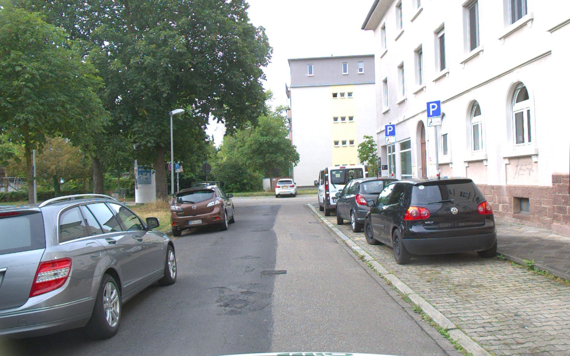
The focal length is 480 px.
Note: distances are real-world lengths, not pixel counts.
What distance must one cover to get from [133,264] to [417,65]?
17.7 m

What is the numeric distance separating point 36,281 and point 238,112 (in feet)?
70.5

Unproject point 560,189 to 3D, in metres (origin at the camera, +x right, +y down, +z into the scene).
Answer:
(5.57, 0.28, 9.86)

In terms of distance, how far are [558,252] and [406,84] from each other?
15.3 m

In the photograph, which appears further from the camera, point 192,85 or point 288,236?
point 192,85

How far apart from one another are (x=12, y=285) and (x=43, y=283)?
233 millimetres

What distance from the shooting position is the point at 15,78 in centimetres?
1516

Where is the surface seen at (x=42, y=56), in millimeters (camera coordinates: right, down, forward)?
(-7249, -3310, 14074)

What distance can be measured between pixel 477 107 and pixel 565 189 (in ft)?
19.1

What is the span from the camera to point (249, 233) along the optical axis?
45.3 feet

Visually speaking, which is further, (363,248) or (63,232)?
(363,248)

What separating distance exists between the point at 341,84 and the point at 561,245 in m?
50.6

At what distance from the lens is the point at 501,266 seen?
7750 millimetres

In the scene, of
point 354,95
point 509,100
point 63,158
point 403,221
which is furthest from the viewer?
point 354,95

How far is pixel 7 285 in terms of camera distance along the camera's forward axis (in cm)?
394

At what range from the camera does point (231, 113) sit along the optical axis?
82.5ft

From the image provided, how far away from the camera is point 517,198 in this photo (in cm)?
1239

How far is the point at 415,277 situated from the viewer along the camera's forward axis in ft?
24.3

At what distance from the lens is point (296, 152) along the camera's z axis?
58.0 m

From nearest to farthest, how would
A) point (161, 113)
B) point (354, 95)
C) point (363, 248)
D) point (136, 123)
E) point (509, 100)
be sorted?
point (363, 248) < point (509, 100) < point (136, 123) < point (161, 113) < point (354, 95)

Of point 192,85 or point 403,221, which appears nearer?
point 403,221

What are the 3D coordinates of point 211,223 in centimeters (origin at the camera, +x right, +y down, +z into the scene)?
(-243, 143, 1488)

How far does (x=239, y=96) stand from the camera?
25.2 metres
